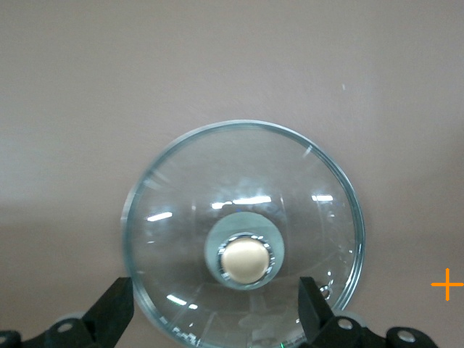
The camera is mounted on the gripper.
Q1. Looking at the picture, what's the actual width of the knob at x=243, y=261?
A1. Looks like 3.7 cm.

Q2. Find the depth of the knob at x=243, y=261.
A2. Its depth is about 22.2 cm.

